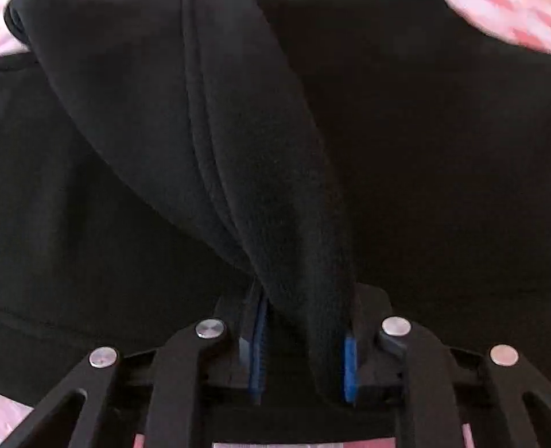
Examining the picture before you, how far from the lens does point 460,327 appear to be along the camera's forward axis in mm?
128

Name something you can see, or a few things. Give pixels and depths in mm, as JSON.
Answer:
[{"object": "black pants", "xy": [478, 141], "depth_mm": 167}]

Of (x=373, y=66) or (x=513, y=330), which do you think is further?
(x=373, y=66)

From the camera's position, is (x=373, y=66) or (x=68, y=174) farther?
(x=373, y=66)

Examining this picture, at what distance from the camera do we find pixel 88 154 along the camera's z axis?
153 mm

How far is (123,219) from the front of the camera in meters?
0.140

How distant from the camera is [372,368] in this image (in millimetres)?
70

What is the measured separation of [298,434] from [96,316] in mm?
87

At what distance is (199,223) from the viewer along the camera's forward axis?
0.417ft

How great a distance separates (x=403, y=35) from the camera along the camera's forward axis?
198 mm

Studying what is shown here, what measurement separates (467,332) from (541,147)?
0.429ft

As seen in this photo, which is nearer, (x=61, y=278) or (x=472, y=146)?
(x=61, y=278)

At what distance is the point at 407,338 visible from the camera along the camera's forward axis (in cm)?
7.3

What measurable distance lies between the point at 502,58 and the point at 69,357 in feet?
1.045

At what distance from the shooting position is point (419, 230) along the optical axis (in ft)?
0.470

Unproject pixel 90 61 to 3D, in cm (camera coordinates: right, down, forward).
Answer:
(-9.7, -7.8, 14.9)

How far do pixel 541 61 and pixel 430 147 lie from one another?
17.5cm

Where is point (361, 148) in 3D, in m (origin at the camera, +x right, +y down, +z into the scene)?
(0.041, -0.035, 0.162)
